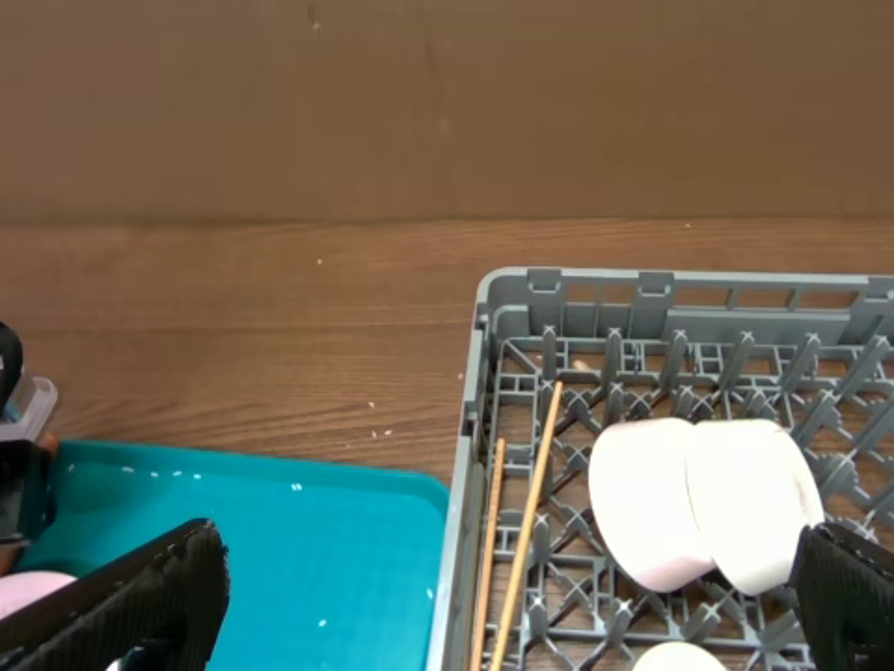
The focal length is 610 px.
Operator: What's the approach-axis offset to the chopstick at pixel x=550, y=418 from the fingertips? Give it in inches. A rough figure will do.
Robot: Close to 12 in.
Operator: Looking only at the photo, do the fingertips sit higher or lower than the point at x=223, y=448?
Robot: In the photo, the fingertips appear lower than the point at x=223, y=448.
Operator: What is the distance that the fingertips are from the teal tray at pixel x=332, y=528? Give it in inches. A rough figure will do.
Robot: Around 17 in, I'd say.
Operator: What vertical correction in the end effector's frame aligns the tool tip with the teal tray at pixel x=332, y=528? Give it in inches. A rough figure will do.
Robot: It's 11 in down in the gripper's frame.
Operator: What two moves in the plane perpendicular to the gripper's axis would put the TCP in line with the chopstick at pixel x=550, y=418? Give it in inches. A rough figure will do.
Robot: Go 1 in to the right and 7 in down.
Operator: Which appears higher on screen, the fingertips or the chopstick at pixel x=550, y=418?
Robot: In the image, the chopstick at pixel x=550, y=418 appears higher than the fingertips.
